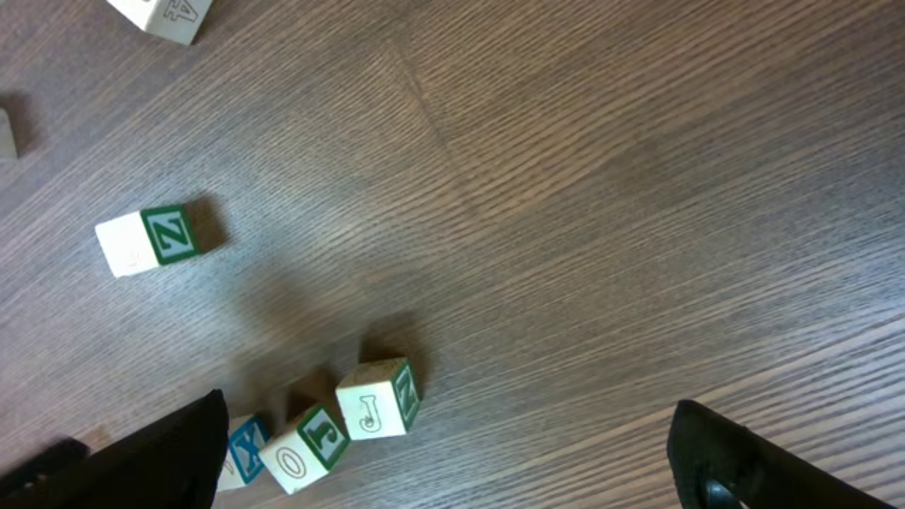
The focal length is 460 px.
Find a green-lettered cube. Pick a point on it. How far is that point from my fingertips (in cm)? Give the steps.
Where the fingertips would meet: pixel (447, 421), depth ~ 9.5 cm
Green-lettered cube: pixel (146, 239), depth ~ 22.7 cm
Ahead = object depth - fingertip depth = 22.7 - 9.5 = 13.2 cm
Right of the fingertips ~ -15.0 cm
Down from the fingertips ~ -4.2 cm
Straight-line distance = sqrt(ahead**2 + right**2 + down**2) = sqrt(13.2**2 + (-15.0)**2 + (-4.2)**2) = 20.4 cm
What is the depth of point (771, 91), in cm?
18.8
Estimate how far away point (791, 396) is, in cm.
21.0
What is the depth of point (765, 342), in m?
0.208
